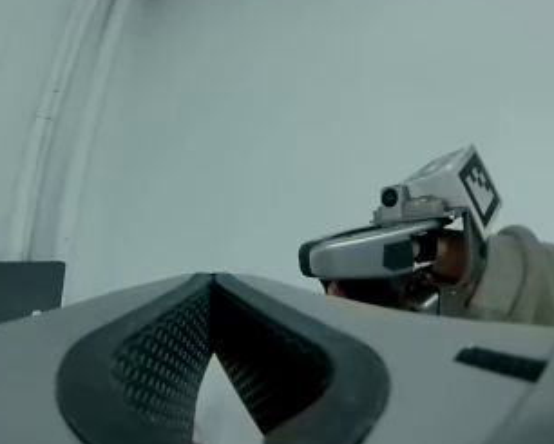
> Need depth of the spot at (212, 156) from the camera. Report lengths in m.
1.060m.
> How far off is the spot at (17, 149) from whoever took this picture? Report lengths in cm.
72.2cm.
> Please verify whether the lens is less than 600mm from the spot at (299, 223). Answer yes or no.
No.
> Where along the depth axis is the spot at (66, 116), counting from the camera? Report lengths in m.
0.884m.
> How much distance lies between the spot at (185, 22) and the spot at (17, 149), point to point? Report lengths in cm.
104.5cm.
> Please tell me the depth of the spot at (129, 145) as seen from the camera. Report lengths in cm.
113.0cm.
